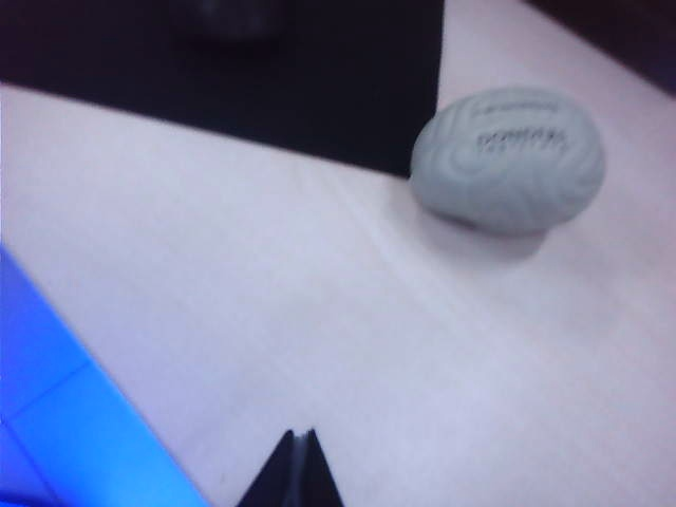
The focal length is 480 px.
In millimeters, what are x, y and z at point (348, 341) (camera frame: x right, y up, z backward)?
(1, -32, -173)

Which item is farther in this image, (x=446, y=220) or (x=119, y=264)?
(x=446, y=220)

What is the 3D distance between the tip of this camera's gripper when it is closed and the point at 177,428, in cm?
7.0

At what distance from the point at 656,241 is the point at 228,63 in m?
0.221

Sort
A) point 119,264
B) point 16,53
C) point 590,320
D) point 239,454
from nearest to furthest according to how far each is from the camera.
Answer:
point 239,454 → point 119,264 → point 590,320 → point 16,53

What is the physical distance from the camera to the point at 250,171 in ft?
0.676

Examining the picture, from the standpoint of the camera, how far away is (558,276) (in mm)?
205

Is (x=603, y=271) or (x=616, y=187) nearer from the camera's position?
(x=603, y=271)

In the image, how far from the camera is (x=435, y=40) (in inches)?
10.93

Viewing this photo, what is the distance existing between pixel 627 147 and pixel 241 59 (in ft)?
0.681

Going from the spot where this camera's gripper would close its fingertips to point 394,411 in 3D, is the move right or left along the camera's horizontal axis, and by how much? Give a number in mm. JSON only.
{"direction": "right", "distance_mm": 26}

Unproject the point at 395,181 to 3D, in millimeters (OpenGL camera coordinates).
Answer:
(23, 32, -217)

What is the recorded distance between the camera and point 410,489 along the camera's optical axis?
0.150 metres

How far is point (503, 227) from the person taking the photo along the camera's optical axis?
0.626ft

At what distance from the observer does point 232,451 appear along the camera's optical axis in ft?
0.485

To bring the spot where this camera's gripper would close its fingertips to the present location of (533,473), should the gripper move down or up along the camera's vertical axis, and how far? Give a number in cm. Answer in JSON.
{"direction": "down", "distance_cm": 3.6}

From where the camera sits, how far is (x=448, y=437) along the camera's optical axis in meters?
0.161

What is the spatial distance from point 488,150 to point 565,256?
69mm

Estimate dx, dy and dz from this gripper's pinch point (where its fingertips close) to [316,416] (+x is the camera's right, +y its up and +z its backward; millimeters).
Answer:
(0, -17, -62)

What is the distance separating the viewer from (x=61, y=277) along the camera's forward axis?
168mm

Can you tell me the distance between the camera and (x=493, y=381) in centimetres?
17.4

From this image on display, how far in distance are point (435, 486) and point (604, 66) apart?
0.271 m

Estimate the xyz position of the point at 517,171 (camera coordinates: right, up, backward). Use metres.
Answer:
(0.062, 0.029, -0.173)

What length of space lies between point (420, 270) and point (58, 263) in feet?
0.440

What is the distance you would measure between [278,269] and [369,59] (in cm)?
13.8

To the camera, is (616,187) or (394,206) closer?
(394,206)

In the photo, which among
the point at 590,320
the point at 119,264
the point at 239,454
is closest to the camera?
the point at 239,454
